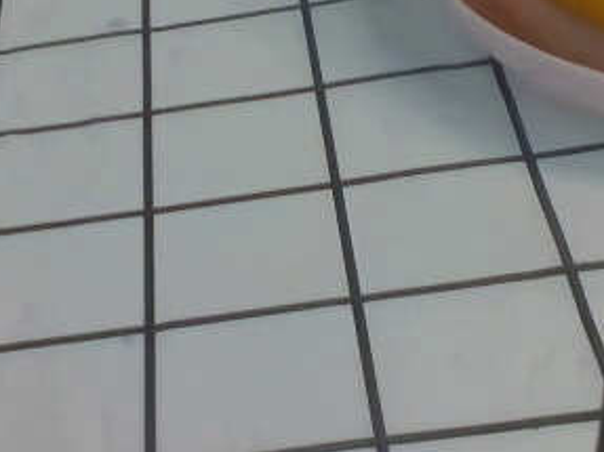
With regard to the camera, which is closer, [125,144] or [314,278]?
[314,278]

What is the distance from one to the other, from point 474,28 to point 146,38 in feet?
0.327

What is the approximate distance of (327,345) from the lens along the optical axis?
0.281 m

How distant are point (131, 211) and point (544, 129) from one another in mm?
105

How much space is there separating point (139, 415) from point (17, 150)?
0.100 metres

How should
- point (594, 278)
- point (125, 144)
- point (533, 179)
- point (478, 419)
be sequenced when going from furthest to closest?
point (125, 144) → point (533, 179) → point (594, 278) → point (478, 419)

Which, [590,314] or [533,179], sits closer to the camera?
[590,314]

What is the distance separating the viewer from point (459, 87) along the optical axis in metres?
0.338

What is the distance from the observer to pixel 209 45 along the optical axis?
1.195ft

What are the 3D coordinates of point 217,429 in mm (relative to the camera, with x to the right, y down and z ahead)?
(-18, 43, 268)

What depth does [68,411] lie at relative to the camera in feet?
0.903

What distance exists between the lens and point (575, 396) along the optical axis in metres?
0.264

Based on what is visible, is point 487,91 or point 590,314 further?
point 487,91

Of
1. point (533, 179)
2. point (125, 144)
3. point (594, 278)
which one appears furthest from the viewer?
point (125, 144)

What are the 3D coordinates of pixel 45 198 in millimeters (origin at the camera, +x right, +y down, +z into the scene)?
(-66, -7, 325)

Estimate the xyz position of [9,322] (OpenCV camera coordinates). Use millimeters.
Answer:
(-69, 23, 295)

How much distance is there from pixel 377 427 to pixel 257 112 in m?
0.109

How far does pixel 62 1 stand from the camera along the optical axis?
38.8 cm

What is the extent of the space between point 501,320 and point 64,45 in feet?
0.537

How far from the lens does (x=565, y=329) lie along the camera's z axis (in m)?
0.277

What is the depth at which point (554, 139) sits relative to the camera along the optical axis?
1.047ft

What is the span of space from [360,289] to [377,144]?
50mm

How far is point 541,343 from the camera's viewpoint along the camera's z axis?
0.902 ft
